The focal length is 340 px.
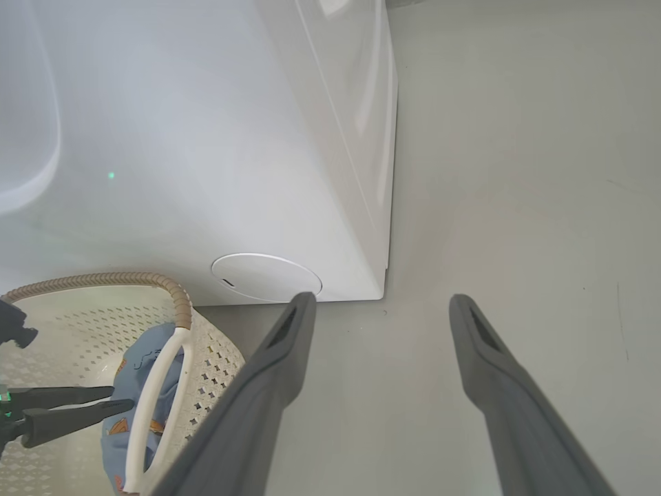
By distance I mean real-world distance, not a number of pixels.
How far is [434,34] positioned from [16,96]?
2.014 feet

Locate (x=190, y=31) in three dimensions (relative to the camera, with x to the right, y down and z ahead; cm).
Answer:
(-5.3, -8.3, 13.4)

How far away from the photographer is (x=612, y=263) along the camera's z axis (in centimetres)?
29.2

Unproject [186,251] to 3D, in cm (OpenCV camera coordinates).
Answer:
(-11.9, 0.3, 29.8)

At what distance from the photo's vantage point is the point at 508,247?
1.113 feet

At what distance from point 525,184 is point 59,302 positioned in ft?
1.697

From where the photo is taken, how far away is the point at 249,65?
0.143 m

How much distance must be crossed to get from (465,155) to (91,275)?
424mm

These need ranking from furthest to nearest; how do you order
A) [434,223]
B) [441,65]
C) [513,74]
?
[441,65]
[513,74]
[434,223]

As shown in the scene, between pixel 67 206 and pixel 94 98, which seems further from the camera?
pixel 67 206

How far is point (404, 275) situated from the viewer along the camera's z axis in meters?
0.364

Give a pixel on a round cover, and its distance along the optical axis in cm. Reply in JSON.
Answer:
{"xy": [267, 277], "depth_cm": 32.4}

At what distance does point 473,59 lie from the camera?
0.513m

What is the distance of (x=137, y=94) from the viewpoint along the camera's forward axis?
165 mm

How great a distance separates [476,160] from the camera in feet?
1.344

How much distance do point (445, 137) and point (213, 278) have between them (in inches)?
13.34

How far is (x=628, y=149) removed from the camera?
34.4 cm
